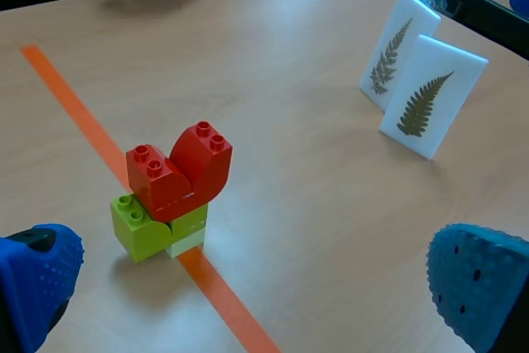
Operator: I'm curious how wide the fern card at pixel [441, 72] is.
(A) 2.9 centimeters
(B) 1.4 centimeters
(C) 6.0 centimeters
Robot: C
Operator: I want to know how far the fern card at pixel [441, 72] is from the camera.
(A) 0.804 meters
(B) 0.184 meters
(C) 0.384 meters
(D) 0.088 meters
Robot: C
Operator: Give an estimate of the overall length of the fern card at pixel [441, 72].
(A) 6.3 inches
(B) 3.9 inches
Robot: B
